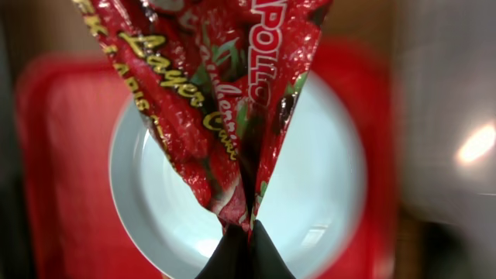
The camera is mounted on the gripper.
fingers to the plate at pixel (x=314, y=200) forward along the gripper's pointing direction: 3.2 inches
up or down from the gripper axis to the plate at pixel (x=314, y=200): down
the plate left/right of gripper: right
